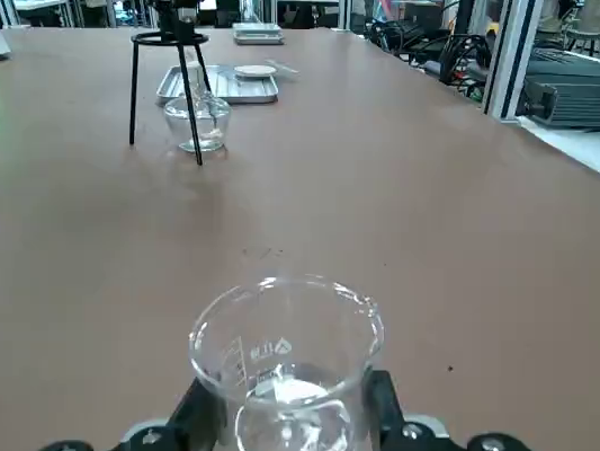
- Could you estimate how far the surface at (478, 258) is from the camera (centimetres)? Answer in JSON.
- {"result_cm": 34.1}
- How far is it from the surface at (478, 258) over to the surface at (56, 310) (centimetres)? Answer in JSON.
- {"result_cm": 30.5}
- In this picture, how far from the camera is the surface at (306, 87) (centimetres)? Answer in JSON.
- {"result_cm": 84.0}
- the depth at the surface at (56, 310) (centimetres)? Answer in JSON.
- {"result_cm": 28.3}
